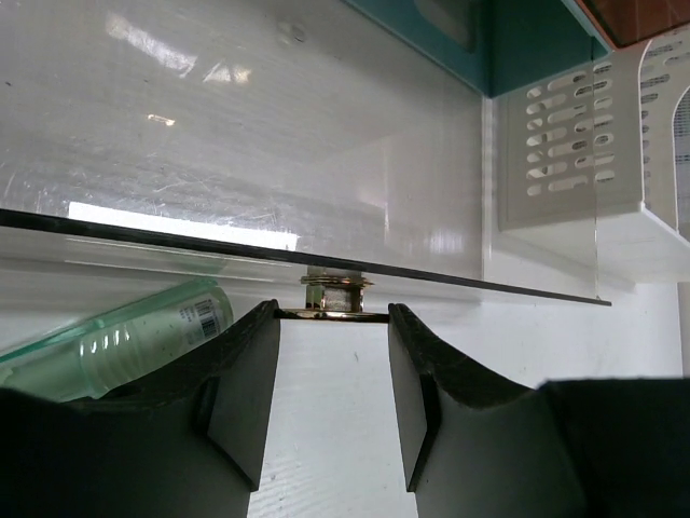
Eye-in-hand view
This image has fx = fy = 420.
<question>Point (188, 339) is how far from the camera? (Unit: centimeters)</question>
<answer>approx. 14.3 cm</answer>
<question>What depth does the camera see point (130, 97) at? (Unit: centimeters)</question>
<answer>approx. 14.4 cm</answer>
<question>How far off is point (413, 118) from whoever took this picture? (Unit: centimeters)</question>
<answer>approx. 24.7 cm</answer>
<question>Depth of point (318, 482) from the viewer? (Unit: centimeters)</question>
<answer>approx. 18.4 cm</answer>
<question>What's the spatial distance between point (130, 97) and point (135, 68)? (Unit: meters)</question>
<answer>approx. 0.011 m</answer>
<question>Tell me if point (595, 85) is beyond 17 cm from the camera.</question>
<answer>yes</answer>
